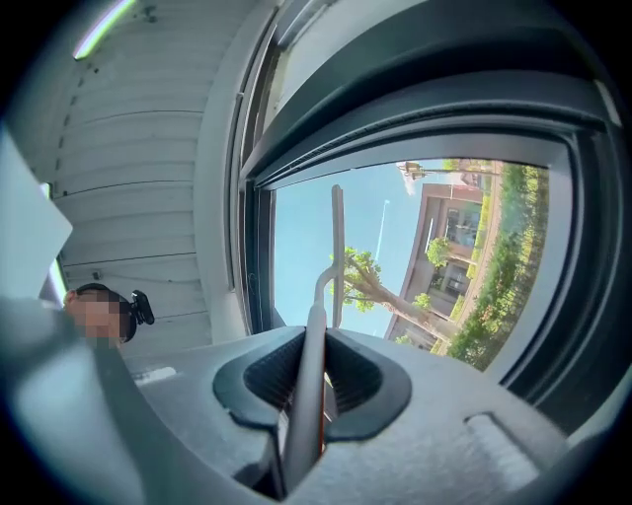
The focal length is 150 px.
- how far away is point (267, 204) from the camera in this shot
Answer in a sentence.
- Measured from the camera, point (267, 204) is 22.7 in away.
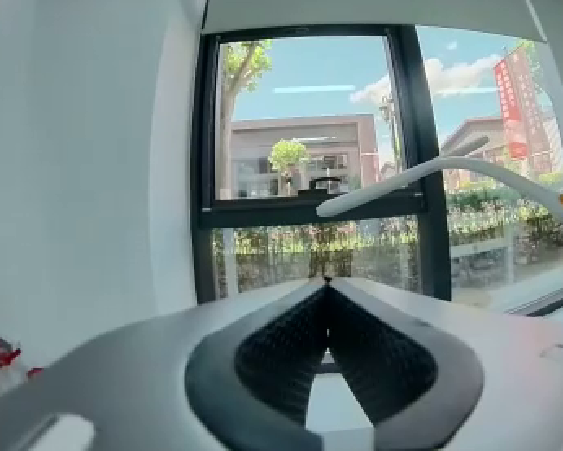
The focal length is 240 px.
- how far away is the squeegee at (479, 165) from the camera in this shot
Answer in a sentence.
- Measured from the camera, the squeegee at (479, 165) is 5.7 in away.
